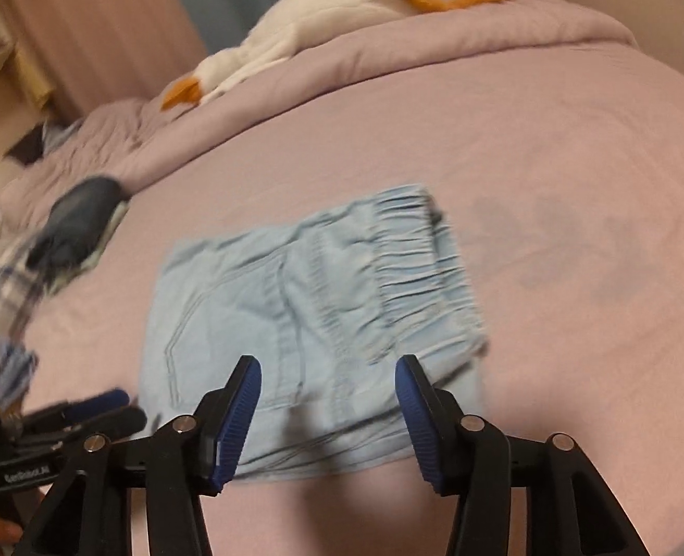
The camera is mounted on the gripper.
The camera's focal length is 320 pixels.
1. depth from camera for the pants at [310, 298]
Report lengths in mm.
I'd say 174 mm.
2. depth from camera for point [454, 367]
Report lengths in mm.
I'd say 133 mm.
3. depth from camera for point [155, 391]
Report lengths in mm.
I'd say 187 mm.
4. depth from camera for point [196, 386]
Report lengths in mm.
I'd say 177 mm.
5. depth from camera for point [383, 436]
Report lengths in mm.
I'd say 132 mm.
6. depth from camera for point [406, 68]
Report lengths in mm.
I'd say 419 mm.
